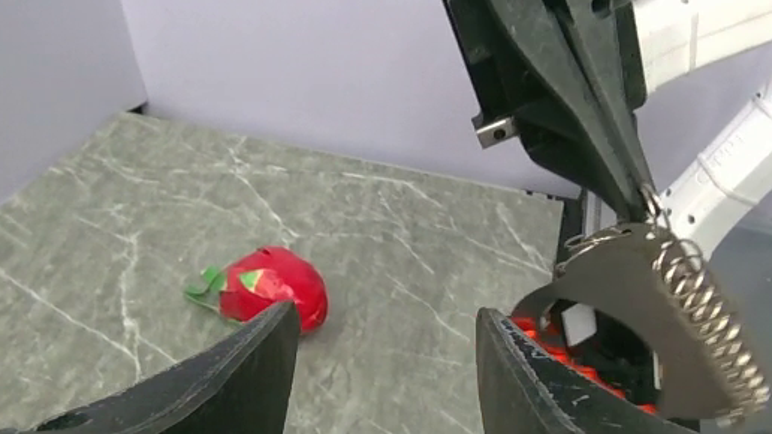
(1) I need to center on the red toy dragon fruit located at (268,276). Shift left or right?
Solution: left
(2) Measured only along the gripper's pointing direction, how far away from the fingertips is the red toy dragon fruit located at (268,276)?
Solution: 0.253 m
